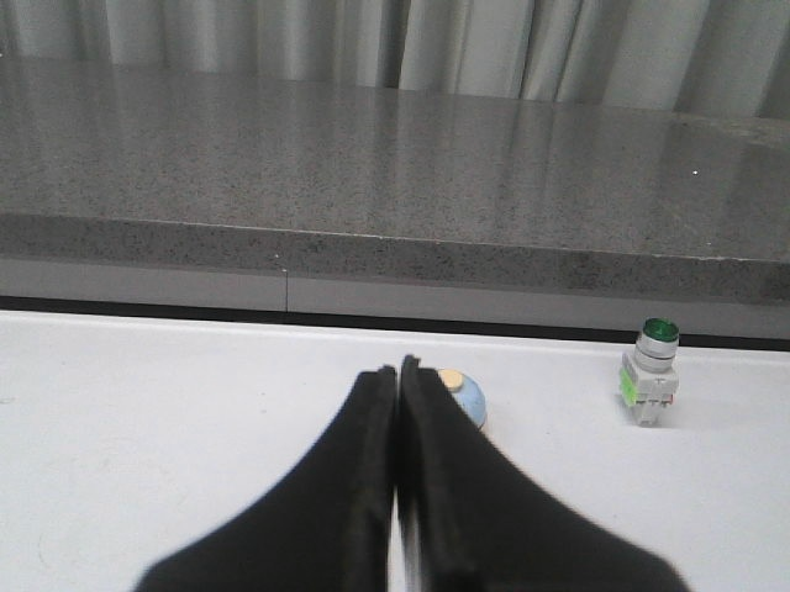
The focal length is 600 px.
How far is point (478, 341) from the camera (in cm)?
56.0
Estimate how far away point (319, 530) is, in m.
0.07
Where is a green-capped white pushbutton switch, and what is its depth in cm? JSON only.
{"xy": [651, 368], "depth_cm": 44.9}
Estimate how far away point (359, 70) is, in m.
1.06
